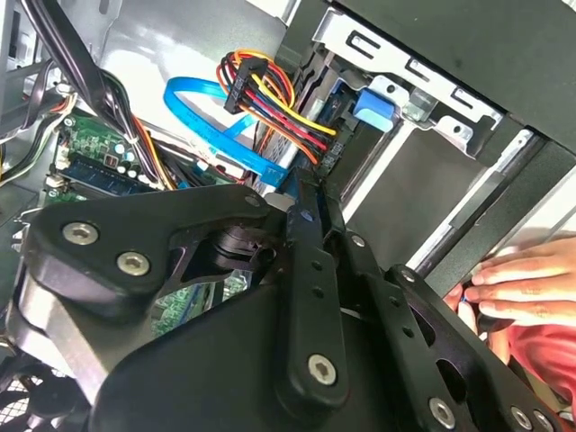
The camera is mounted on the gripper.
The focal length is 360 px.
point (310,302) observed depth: 7.6cm
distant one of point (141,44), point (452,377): point (141,44)
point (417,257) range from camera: 17.7cm
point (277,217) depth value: 11.8cm
